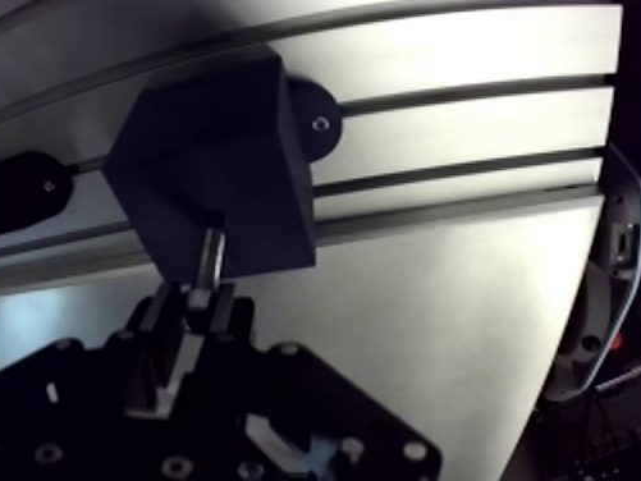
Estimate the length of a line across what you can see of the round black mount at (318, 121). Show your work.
Physical size ≈ 3.9 cm
Edge pixels: (308, 79), (327, 154)
Apparent size = √((327 − 308)² + (154 − 79)²) = 77 px
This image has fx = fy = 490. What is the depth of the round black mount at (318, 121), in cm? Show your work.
Distance = focal length × physical size / apparent size = 490 × 3.9 / 77 = 24.8 cm
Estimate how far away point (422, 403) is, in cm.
44.4
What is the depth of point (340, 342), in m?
0.37
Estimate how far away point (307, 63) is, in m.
0.23
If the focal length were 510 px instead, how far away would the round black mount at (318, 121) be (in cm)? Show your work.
Distance = focal length × physical size / apparent size = 510 × 3.9 / 77 = 25.8 cm
